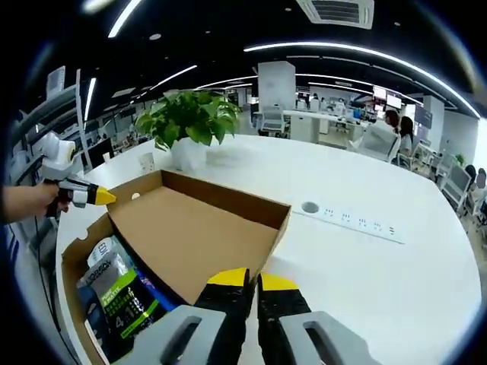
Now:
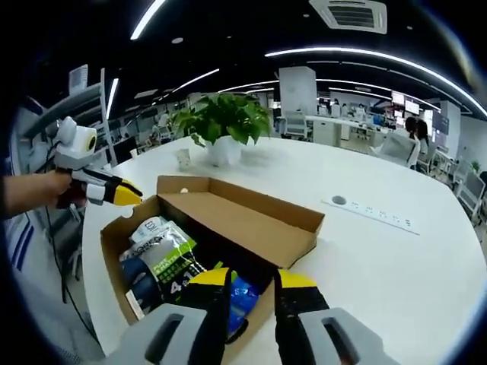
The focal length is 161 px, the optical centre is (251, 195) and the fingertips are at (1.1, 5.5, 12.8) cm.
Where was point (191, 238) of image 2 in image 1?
[133, 266]
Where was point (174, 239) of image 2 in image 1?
[119, 266]
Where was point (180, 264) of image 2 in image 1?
[122, 297]
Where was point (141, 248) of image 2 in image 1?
[93, 275]
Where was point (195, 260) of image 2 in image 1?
[134, 295]
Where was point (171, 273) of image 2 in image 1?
[115, 306]
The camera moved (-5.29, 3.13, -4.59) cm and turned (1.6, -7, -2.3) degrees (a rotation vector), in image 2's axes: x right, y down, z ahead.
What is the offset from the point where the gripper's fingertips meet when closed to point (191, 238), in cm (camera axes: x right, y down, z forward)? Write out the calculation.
Match in image 1: (133, 266)
Lens distortion: too large to triangulate
Estimated depth ≈ 21.1 cm
Right of the camera ≈ -8.5 cm
Down from the camera ≈ 6.1 cm
From the fingertips = (right, down, depth) - fingertips = (-8.5, 6.1, 21.1) - (1.1, 5.5, 12.8) = (-9.6, 0.6, 8.3) cm
Between the fingers? no
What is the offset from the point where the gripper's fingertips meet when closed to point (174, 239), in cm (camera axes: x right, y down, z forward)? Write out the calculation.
Match in image 1: (119, 266)
Lens distortion: too large to triangulate
Estimated depth ≈ 21.0 cm
Right of the camera ≈ -11.2 cm
Down from the camera ≈ 6.4 cm
From the fingertips = (right, down, depth) - fingertips = (-11.2, 6.4, 21.0) - (1.1, 5.5, 12.8) = (-12.3, 0.9, 8.2) cm
Between the fingers? no
